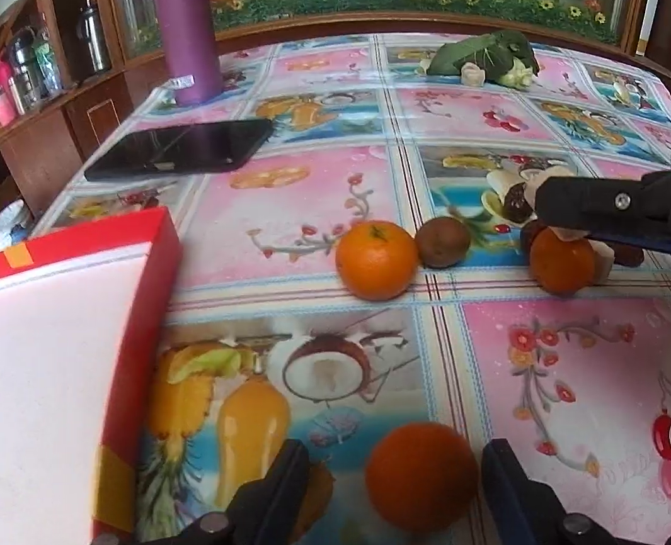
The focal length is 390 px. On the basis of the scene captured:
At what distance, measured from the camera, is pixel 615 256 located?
17.3cm

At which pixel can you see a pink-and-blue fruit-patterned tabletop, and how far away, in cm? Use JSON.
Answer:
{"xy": [576, 367], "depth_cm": 13.4}

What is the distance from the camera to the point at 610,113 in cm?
36.0

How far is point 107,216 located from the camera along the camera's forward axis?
0.263 m

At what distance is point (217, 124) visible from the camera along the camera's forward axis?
31.7 cm

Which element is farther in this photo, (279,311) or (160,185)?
(160,185)

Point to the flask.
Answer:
[186,21]

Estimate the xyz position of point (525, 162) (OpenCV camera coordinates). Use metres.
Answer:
(0.133, -0.086, 0.252)

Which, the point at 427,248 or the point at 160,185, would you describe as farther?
the point at 160,185

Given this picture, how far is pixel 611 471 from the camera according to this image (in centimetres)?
10.0

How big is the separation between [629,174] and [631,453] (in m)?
0.247

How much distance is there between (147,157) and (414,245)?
0.250 meters

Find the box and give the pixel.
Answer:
[143, 247]

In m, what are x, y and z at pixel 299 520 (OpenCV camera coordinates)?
(-0.014, 0.079, 0.107)

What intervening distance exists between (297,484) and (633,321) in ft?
0.555

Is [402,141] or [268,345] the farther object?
[402,141]

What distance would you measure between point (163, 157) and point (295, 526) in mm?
283

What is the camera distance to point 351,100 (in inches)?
14.02

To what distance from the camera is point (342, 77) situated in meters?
0.423

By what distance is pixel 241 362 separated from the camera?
15.4 centimetres
